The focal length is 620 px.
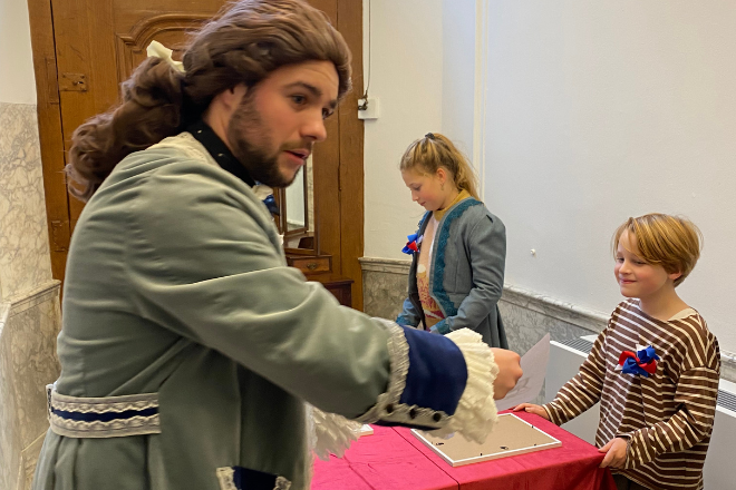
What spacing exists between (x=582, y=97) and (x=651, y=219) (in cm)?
112

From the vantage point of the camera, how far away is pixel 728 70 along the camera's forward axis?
6.61ft

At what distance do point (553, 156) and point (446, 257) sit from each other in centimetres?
91

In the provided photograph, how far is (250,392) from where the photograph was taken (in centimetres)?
83

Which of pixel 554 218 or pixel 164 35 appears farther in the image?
pixel 164 35

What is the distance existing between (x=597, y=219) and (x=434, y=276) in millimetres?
808

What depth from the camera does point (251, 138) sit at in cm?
92

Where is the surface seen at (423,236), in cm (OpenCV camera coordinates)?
(23, -4, 258)

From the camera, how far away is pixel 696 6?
6.98 ft

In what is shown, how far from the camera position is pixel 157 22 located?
139 inches

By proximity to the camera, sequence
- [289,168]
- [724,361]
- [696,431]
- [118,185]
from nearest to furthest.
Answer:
[118,185], [289,168], [696,431], [724,361]

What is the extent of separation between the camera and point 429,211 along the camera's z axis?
2555 millimetres

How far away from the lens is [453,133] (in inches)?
144

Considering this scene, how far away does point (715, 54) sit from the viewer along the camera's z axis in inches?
81.1

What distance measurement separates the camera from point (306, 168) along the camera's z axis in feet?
13.0

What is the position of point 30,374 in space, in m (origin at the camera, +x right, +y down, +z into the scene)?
(-1.64, 0.63, 2.98)

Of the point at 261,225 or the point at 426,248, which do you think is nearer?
the point at 261,225

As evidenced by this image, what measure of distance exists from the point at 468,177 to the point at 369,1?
193 centimetres

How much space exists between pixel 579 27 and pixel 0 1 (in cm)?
271

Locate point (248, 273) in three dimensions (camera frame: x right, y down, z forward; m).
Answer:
(-0.13, 0.03, 0.68)

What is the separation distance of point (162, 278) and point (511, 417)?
1301mm

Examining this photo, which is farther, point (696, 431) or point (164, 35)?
point (164, 35)

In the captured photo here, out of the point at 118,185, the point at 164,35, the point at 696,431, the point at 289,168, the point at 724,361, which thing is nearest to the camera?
the point at 118,185
